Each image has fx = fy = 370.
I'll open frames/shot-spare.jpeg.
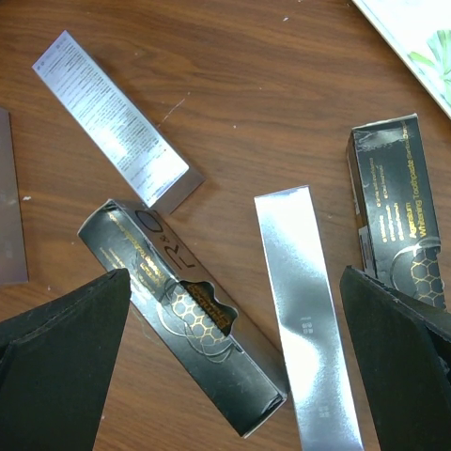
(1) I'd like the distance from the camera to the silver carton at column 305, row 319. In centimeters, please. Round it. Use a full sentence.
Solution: The silver carton at column 305, row 319 has a depth from the camera of 24 centimeters.
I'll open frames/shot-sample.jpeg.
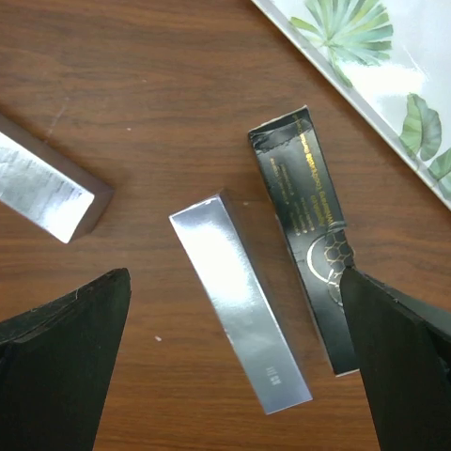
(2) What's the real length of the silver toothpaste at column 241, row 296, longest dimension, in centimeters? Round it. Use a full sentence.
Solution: The longest measurement of the silver toothpaste at column 241, row 296 is around 17 centimeters.
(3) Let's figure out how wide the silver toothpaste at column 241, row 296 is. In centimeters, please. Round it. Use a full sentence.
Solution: A gripper closing on the silver toothpaste at column 241, row 296 needs an opening of about 4 centimeters.
